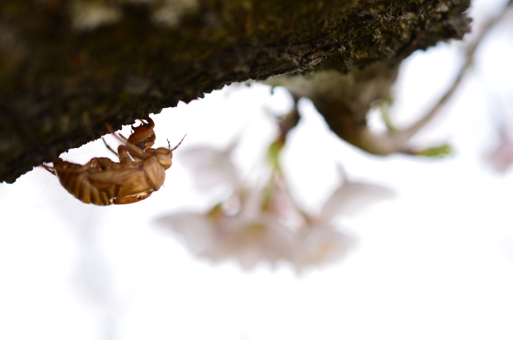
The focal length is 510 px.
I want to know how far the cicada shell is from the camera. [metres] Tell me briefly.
Depth: 0.12 meters.
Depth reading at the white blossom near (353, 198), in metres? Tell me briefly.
Maybe 0.17 meters.
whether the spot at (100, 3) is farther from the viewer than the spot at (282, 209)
No.
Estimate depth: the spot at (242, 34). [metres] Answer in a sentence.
The spot at (242, 34) sits about 0.08 meters away.
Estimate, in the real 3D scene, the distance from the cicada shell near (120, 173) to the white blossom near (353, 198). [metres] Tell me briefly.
Around 0.09 meters, point to point.
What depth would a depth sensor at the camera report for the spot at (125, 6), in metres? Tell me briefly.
Looks like 0.08 meters.
